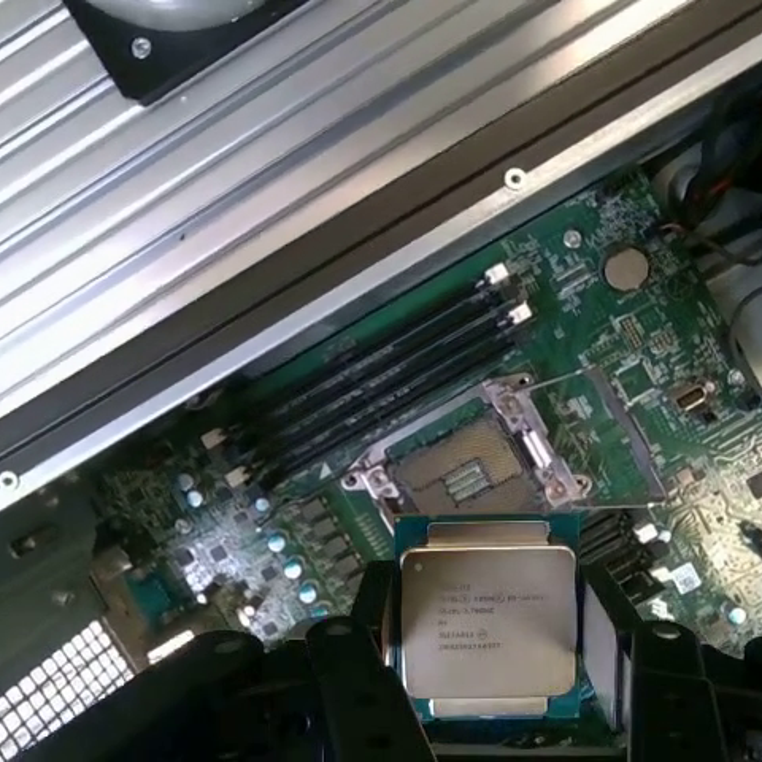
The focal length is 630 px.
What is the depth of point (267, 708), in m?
0.093
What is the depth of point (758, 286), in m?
0.306
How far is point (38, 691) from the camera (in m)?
0.223
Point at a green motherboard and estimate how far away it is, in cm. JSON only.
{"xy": [253, 527], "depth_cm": 30.5}
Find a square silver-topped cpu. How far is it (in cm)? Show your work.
Pixel: (489, 588)
Opposite edges: (488, 523), (488, 699)
Size in the image = 699 − 523 = 176 px
True size ≈ 3.7 cm
Depth = focal length × true size ÷ size in the image = 630 × 3.7 ÷ 176 = 13.2 cm
